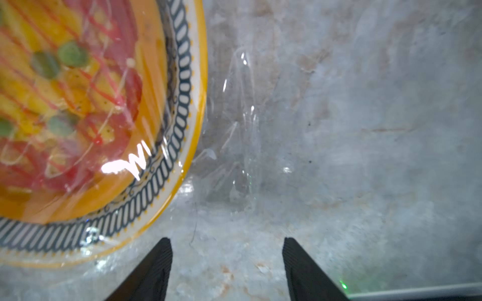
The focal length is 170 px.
sideways offset the plate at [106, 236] vs gripper
In millimeters, please. 83 left
How far should I advance the hand so its fingertips are level with the plate in millimeters? Leave out the unit. 13
